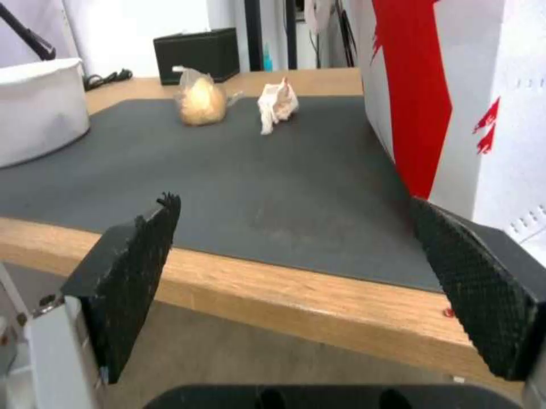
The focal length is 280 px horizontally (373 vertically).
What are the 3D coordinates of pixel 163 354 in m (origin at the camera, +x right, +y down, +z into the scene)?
(-0.440, 0.455, 1.085)

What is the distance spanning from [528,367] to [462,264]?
2.6 centimetres

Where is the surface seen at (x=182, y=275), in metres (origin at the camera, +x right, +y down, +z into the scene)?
(-0.076, 0.046, 0.229)

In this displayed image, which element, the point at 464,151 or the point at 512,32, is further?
the point at 464,151

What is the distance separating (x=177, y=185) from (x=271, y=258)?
16.7cm

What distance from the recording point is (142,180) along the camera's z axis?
360 millimetres

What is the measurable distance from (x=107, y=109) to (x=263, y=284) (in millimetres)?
615

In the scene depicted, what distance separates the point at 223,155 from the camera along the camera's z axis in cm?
38.9

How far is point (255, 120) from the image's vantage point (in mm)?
483

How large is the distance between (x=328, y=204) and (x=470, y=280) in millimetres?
189

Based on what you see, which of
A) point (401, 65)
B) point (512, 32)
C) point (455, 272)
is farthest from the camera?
point (401, 65)

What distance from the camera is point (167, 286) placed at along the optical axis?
232 mm

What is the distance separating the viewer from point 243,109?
1.775 feet

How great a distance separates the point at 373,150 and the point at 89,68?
1.106m

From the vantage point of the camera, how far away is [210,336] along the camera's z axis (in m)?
1.125

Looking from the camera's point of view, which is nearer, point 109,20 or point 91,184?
point 91,184

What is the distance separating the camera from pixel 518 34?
142 mm

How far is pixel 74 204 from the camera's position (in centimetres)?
33.3

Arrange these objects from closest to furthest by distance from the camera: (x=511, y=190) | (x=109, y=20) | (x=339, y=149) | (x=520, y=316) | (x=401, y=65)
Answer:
(x=520, y=316) < (x=511, y=190) < (x=401, y=65) < (x=339, y=149) < (x=109, y=20)

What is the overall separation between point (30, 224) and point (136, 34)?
2.521ft

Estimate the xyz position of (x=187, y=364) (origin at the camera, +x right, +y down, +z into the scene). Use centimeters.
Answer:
(-33.2, 46.6, 104.2)

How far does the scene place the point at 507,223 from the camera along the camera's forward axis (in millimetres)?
174

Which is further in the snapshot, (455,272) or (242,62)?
(242,62)
